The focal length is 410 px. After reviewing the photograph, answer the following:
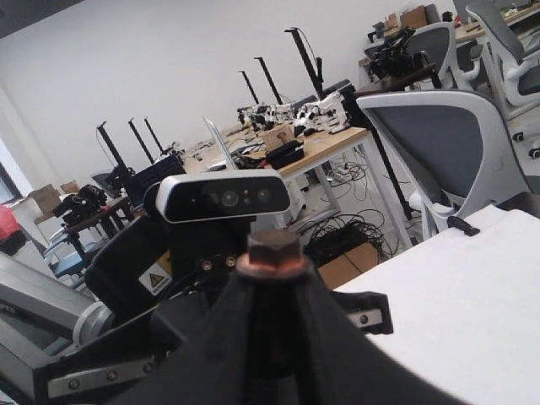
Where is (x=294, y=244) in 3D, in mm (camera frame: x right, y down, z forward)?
(6, 15, 105)

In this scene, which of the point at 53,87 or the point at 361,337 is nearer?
the point at 361,337

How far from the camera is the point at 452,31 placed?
9.384 feet

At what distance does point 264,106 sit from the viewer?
3497 millimetres

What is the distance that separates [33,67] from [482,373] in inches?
220.97

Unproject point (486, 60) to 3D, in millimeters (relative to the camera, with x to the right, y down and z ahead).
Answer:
(1527, -875, 2963)

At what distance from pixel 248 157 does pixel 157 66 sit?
3.338m

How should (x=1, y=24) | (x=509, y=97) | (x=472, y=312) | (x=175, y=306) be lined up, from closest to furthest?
(x=175, y=306) < (x=472, y=312) < (x=509, y=97) < (x=1, y=24)

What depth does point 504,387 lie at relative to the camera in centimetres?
45.3

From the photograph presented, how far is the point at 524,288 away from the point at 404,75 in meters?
1.672

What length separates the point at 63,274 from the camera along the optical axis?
3437 millimetres

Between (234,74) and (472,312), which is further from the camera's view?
(234,74)

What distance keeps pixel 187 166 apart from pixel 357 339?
3583 millimetres

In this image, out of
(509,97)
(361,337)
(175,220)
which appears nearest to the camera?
(361,337)

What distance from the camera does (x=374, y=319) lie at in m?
0.217

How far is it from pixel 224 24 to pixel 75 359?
5246mm

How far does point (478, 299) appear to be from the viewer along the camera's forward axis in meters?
0.594

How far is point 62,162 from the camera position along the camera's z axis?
16.771 feet

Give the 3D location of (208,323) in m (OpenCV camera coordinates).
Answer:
(-0.013, 0.029, 0.086)

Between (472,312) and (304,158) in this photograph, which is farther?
(304,158)

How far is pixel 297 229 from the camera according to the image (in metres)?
3.172

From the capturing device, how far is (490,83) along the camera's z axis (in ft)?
10.223

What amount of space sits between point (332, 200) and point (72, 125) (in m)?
3.530
